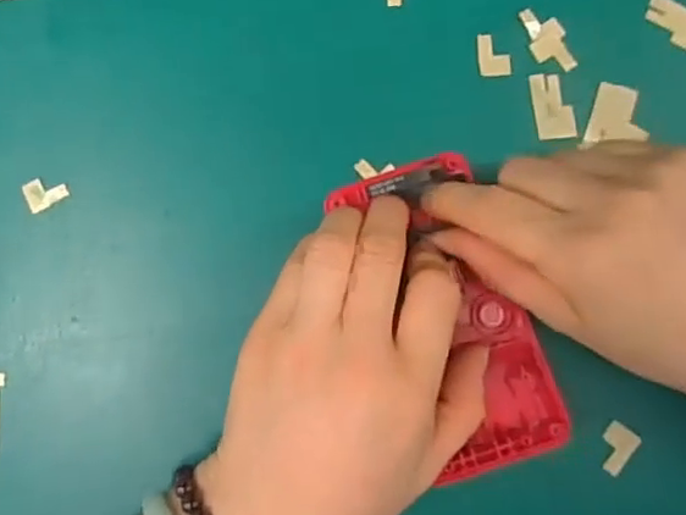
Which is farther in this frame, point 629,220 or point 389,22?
point 389,22

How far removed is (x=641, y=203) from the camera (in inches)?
9.42

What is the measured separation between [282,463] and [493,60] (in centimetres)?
18.2

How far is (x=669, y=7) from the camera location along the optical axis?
0.306 meters

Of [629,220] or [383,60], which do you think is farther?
[383,60]

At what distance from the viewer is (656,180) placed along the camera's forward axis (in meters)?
0.242

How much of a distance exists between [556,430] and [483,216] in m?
0.093

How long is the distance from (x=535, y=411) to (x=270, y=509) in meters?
0.113

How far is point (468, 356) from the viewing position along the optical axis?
0.287m

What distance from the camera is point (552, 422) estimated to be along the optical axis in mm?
295

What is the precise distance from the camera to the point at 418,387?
25.0 cm

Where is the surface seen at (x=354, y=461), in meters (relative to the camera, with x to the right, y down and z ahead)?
(0.003, 0.067, 0.244)

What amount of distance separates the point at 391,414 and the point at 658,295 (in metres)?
0.094

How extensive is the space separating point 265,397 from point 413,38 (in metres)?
0.297

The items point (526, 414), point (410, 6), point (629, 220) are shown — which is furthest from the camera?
point (410, 6)

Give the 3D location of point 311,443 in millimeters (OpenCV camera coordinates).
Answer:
(-11, 61, 244)

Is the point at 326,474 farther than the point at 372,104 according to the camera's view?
No

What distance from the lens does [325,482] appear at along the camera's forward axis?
0.244 meters

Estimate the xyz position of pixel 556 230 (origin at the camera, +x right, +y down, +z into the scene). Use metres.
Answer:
(0.071, -0.010, 0.246)

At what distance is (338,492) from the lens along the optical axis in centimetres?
24.5

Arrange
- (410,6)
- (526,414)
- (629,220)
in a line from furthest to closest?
(410,6) > (526,414) > (629,220)

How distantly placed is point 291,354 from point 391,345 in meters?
0.034

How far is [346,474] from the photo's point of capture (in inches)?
9.60
